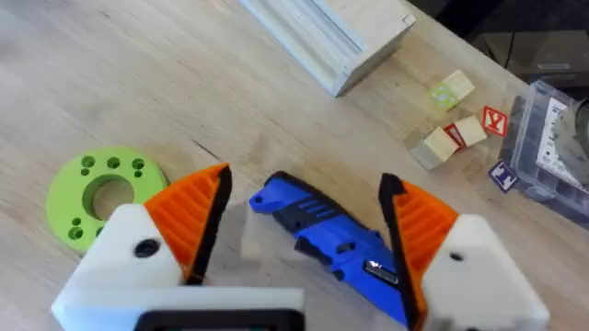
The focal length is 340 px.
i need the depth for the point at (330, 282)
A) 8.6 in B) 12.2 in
B
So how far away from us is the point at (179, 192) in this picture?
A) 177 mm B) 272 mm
A
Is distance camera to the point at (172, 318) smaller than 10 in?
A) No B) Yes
B
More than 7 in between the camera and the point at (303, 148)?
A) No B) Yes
B
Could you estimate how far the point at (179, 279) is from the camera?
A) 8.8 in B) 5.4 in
B
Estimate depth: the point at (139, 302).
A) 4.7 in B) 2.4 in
A
